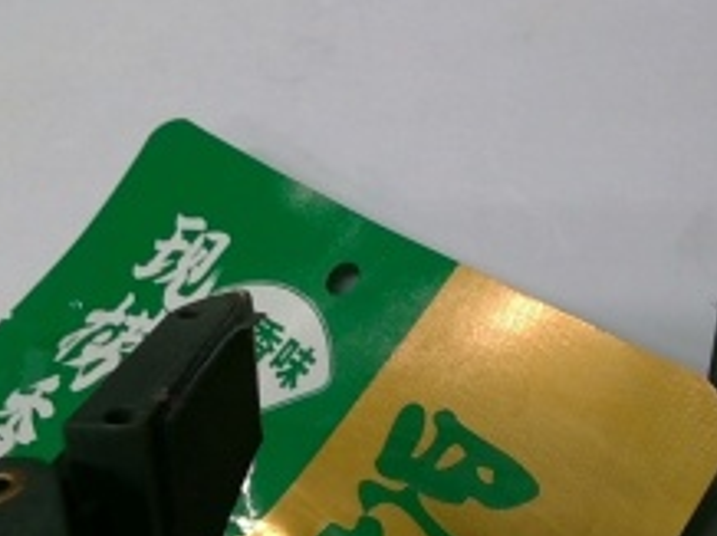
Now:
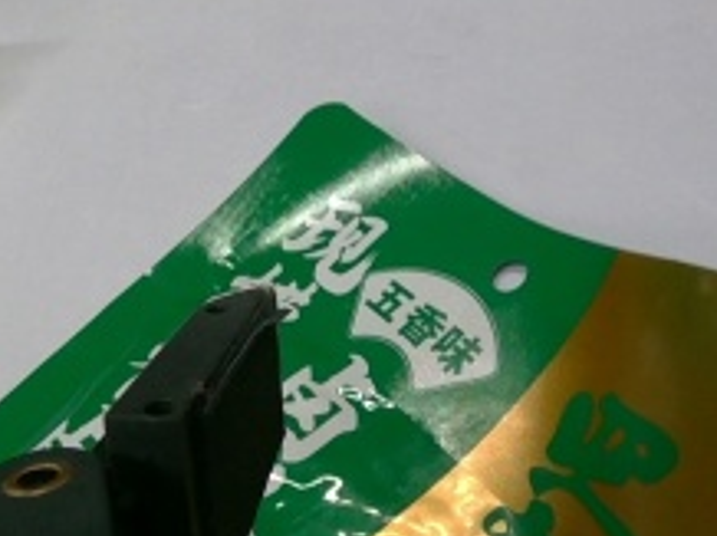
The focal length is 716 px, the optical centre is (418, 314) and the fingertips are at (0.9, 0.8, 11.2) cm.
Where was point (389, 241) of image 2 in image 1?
[232, 256]
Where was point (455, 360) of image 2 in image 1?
[291, 373]
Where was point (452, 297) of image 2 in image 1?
[289, 308]
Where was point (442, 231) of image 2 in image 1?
[280, 240]
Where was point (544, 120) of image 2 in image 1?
[392, 134]
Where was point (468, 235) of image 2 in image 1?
[305, 241]
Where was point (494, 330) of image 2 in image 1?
[328, 338]
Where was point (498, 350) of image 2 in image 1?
[330, 359]
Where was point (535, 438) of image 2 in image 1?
[364, 450]
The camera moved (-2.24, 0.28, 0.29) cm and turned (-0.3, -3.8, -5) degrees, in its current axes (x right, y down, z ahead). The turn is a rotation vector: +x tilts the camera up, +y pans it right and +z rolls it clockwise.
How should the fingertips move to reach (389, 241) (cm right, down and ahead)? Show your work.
In image 1: (232, 256)
Lens distortion: small
Corrected for the turn = (232, 256) rotated by (0.3, 3.8, 5) degrees = (288, 239)
Parallax in x = 288 − 389 = -101 px
Pixels from centre = 288 − 418 = -130 px
Depth = (focal length × move right − pixels from centre × move ahead) ÷ parallax = (716 × (-2.24) − (-130) × 0.29) ÷ (-101) = (-1603.84 − (-37.7)) ÷ (-101) = -1566.14 ÷ (-101) = 15.5 cm
Right of the camera = (x − centre x) × depth ÷ focal length = (389 − 418) × 15.5 ÷ 716 = -0.6 cm
Down from the camera = (y − centre y) × depth ÷ focal length = (241 − 314) × 15.5 ÷ 716 = -1.6 cm
From the fingertips = (right, down, depth) − fingertips = (-0.6, -1.6, 15.5) − (0.9, 0.8, 11.2) = (-1.5, -2.4, 4.3) cm
Between the fingers? no
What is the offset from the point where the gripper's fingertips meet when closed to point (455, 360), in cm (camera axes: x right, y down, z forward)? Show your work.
In image 1: (291, 373)
Lens distortion: small
Corrected for the turn = (291, 373) rotated by (0.3, 3.8, 5) degrees = (335, 360)
Parallax in x = 335 − 455 = -120 px
Pixels from centre = 335 − 418 = -83 px
Depth = (focal length × move right − pixels from centre × move ahead) ÷ parallax = (716 × (-2.24) − (-83) × 0.29) ÷ (-120) = (-1603.84 − (-24.07)) ÷ (-120) = -1579.77 ÷ (-120) = 13.2 cm
Right of the camera = (x − centre x) × depth ÷ focal length = (455 − 418) × 13.2 ÷ 716 = 0.7 cm
Down from the camera = (y − centre y) × depth ÷ focal length = (360 − 314) × 13.2 ÷ 716 = 0.8 cm
From the fingertips = (right, down, depth) − fingertips = (0.7, 0.8, 13.2) − (0.9, 0.8, 11.2) = (-0.2, 0.0, 2.0) cm
Between the fingers? no
